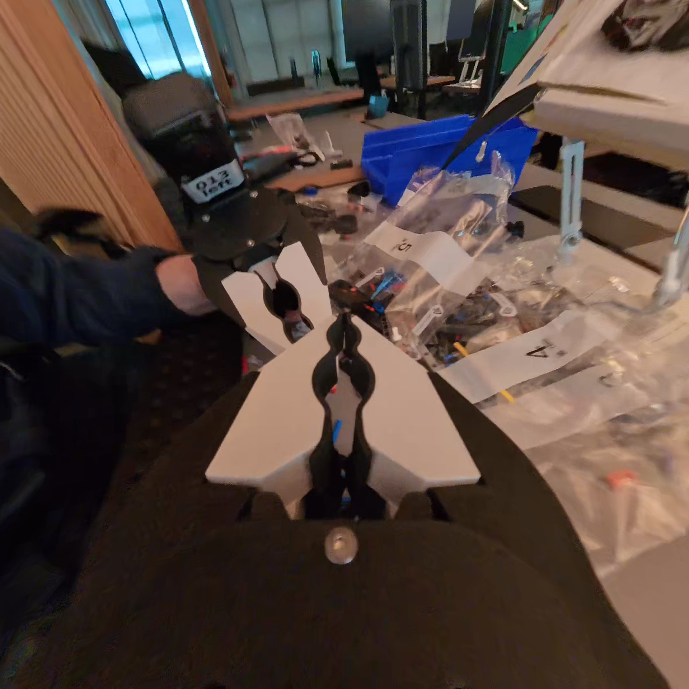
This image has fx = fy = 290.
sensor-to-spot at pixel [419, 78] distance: 140 cm.
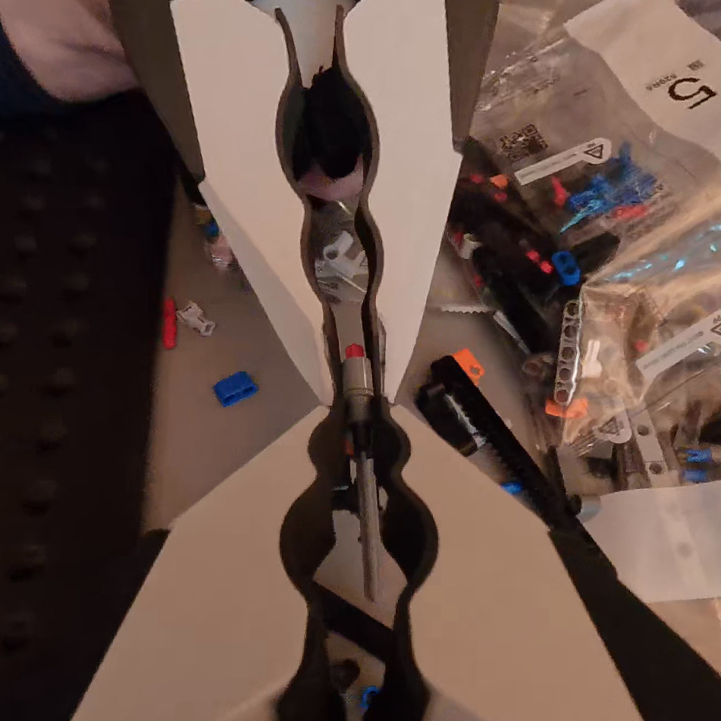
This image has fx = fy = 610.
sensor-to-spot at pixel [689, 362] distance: 23 cm.
